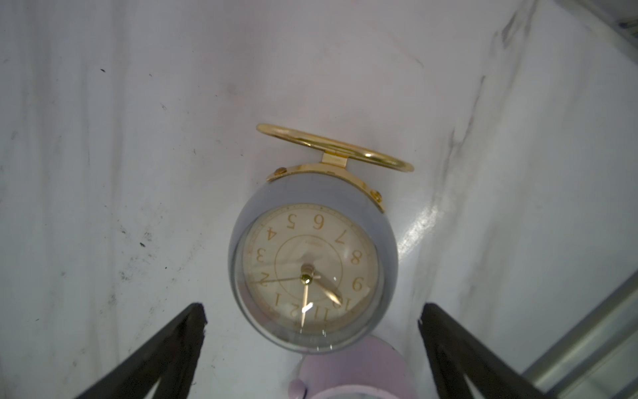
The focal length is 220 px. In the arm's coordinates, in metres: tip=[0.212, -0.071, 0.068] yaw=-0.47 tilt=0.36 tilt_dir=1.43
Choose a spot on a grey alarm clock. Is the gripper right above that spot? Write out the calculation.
Grey alarm clock: at (310, 263)
Going straight down, the gripper lands at: (316, 300)
Offset right in the image ≈ -0.003 m
Offset up in the image ≈ 0.017 m
Image right, in the arm's axes = (cos(yaw), sin(yaw)) = (cos(-0.47), sin(-0.47)) = (0.892, -0.453)
Image up, in the arm's axes = (-sin(yaw), cos(yaw)) = (0.453, 0.892)
Move = offset right × image right + offset up × image up = -0.003 × (0.892, -0.453) + 0.017 × (0.453, 0.892) = (0.005, 0.017) m
Goal = tip + move = (0.212, -0.071) + (0.005, 0.017) = (0.217, -0.054) m
Length of the move = √(0.005² + 0.017²) = 0.018 m
Lined up (within 0.02 m)? 0.018 < 0.02, so yes
